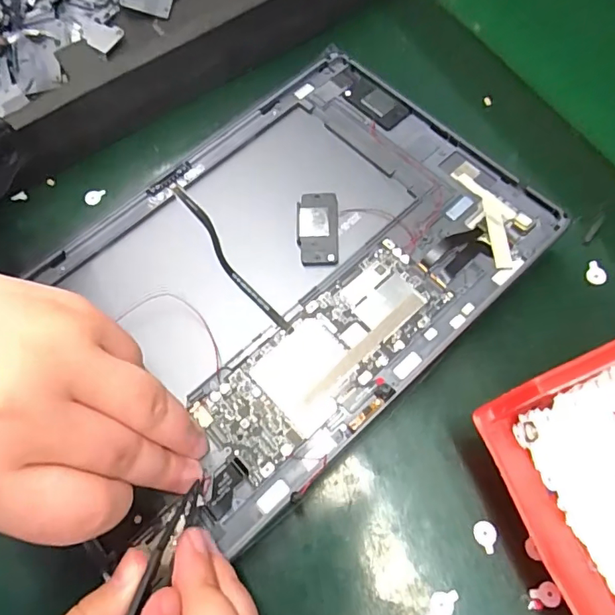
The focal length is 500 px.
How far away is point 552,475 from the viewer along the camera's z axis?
21.7 cm

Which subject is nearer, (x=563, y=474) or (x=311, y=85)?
(x=563, y=474)

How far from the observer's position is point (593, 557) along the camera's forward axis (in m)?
0.20

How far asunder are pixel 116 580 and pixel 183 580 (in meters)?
0.02

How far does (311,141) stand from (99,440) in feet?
0.63

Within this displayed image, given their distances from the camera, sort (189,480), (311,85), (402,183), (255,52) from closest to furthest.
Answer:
(189,480) < (402,183) < (311,85) < (255,52)

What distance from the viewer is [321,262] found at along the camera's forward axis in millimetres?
245

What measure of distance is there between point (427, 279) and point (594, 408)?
0.10m

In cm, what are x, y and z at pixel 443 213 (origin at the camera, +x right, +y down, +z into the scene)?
(6.9, -4.7, 25.1)

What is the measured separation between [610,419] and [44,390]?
0.23 metres

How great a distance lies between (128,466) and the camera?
173 mm

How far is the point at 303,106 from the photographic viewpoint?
0.29 metres

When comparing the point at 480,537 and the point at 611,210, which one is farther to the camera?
the point at 611,210

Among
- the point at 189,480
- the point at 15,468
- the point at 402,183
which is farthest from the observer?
the point at 402,183

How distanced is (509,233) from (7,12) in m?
0.34

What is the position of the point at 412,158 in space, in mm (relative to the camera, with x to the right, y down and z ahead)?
(56, -80, 265)

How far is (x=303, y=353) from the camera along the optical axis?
229mm

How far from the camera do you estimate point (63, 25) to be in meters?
0.32

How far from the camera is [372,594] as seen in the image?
208mm

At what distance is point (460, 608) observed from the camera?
0.678 feet

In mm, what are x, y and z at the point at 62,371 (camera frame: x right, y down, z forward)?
(-75, 20, 153)

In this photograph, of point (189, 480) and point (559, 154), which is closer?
point (189, 480)

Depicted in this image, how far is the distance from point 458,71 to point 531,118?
56mm
